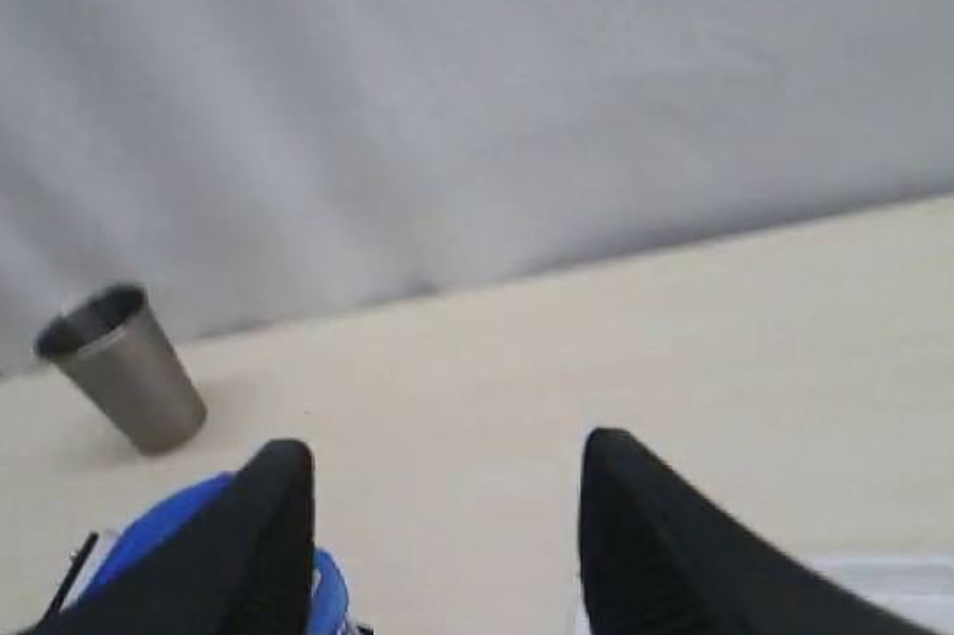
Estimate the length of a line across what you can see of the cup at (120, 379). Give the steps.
Real size ≈ 12.6 cm
Endpoints: (80, 303), (158, 452)
Apparent size = √((158 - 80)² + (452 - 303)²) = 168 px
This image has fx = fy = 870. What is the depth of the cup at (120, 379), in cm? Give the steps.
Distance = focal length × real size / apparent size = 870 × 12.6 / 168 = 65.2 cm
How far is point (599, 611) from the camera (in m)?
0.111
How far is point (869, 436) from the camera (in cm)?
47.7
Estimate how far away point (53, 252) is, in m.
0.791
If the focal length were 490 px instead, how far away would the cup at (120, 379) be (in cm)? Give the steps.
Distance = focal length × real size / apparent size = 490 × 12.6 / 168 = 36.8 cm
